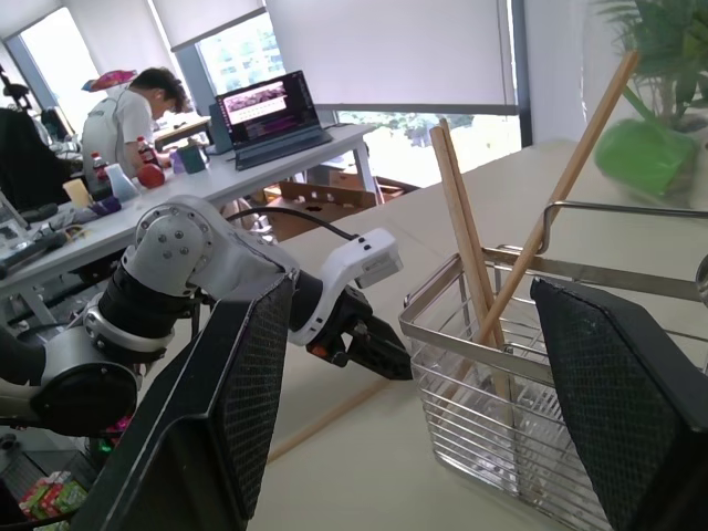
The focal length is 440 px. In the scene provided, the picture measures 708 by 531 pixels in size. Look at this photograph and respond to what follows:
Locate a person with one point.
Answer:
(134, 111)

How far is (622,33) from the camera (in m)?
0.490

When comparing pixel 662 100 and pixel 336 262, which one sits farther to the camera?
pixel 662 100

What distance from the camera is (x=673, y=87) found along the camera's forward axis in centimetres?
46.1

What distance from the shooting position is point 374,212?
752 millimetres

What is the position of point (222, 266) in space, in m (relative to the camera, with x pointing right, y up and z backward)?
(-0.089, -0.001, -0.312)

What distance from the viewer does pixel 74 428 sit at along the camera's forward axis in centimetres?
31.1

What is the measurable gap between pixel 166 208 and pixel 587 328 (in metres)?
0.281

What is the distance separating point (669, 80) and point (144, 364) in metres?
0.583

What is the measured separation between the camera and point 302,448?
1.153ft

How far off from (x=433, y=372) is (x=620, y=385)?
0.178m

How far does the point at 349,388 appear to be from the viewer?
395 millimetres

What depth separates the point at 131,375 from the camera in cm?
32.1

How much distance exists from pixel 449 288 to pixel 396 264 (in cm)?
8.7

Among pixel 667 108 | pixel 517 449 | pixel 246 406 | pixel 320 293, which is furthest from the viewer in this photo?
pixel 667 108

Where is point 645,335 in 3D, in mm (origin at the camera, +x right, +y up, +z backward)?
(47, -11, -68)

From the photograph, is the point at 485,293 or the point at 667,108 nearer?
the point at 485,293

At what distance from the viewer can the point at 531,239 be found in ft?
0.836
